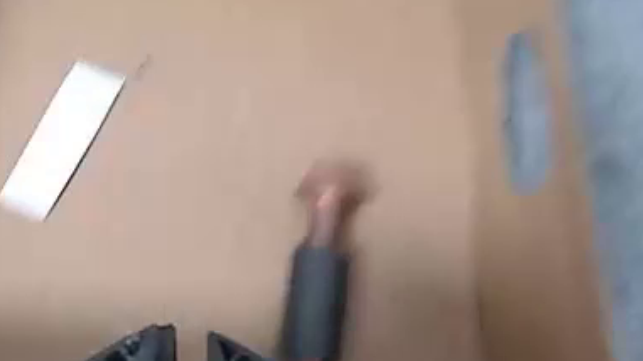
<question>Planning a pinch grasp on the white label: how wide is it? (Unit: millimetres) Reply in plain English.</question>
<answer>Roughly 19 millimetres.</answer>
<question>How far into the scene is the white label, counting from the camera? (Unit: millimetres) Reply in plain English.</question>
<answer>Depth: 243 millimetres.</answer>
<question>From the image, estimate how long the white label really is. (Unit: millimetres) Reply in plain English.</question>
<answer>55 millimetres, roughly.</answer>
